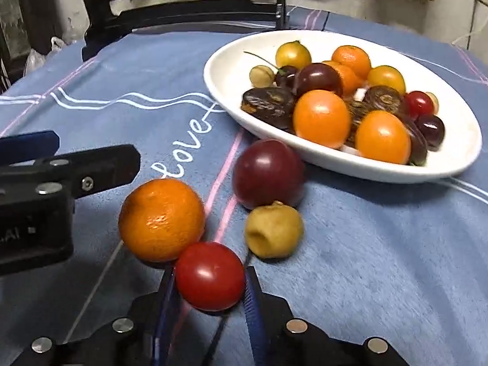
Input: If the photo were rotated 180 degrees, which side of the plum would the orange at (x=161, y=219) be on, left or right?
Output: right
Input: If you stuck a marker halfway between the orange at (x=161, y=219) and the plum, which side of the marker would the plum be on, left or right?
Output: right
